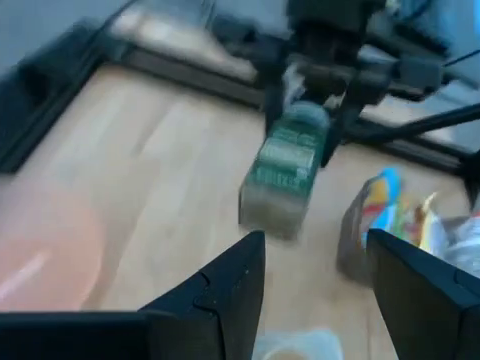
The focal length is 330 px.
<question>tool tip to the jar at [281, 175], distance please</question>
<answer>about 9.7 cm</answer>
